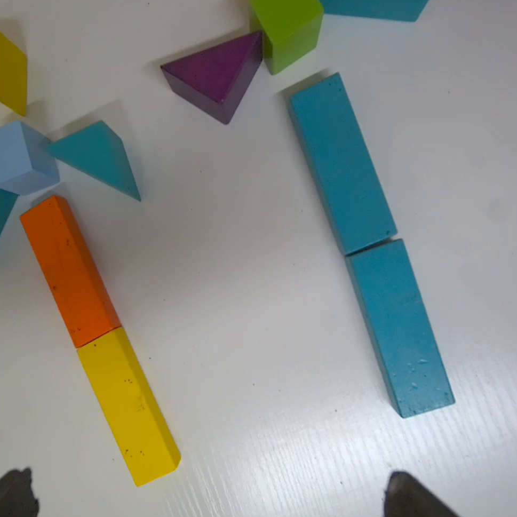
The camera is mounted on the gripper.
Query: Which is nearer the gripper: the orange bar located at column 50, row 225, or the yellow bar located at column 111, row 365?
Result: yellow bar
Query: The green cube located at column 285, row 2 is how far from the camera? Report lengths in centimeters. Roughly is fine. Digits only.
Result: 18
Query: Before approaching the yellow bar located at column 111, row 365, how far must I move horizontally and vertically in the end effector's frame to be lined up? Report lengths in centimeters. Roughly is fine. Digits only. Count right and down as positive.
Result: [-6, 5]
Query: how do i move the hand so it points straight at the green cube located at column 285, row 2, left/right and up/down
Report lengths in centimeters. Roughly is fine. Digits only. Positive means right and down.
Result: [4, -13]
